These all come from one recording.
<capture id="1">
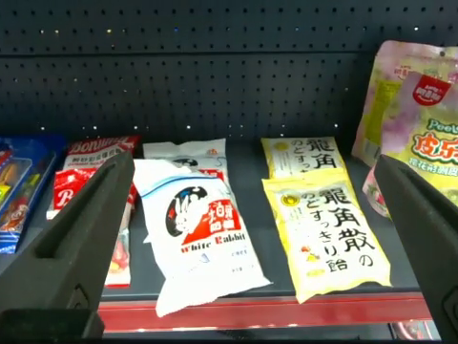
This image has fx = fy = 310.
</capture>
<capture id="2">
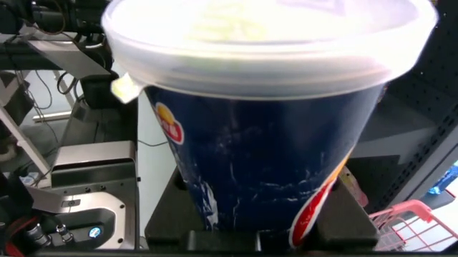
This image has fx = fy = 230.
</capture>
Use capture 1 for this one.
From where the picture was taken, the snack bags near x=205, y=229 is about 330 millimeters away.
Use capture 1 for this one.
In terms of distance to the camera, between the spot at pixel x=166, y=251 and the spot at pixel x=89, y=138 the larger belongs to the spot at pixel x=89, y=138.
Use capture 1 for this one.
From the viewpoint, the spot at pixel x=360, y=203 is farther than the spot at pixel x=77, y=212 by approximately 306 millimeters.
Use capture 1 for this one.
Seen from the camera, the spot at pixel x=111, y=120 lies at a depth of 460 millimeters.
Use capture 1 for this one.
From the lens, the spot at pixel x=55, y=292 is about 69 millimeters away.
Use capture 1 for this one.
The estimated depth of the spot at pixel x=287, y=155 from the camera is 438 millimeters.
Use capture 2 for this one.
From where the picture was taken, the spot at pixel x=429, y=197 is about 638 millimeters away.
